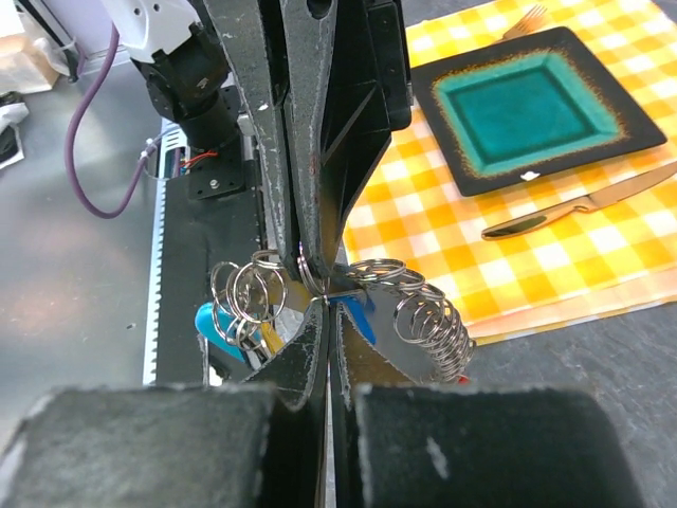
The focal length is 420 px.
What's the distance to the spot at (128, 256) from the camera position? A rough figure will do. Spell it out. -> Nineteen inches
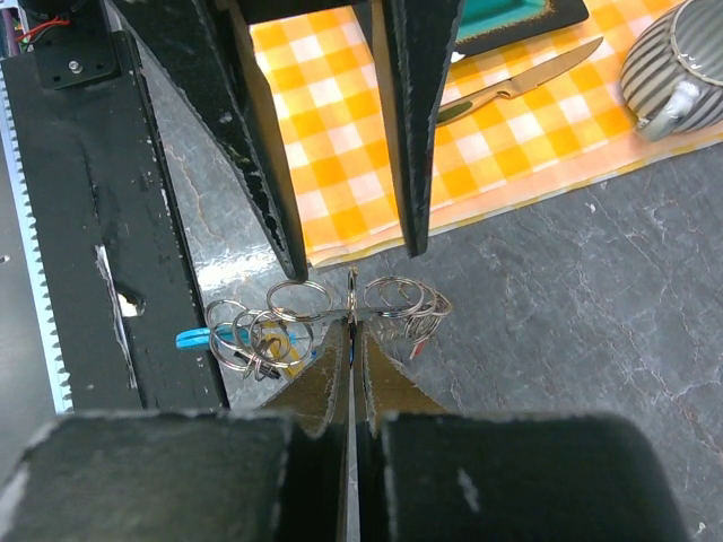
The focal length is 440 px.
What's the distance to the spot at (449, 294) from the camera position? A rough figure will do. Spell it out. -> Fifteen inches
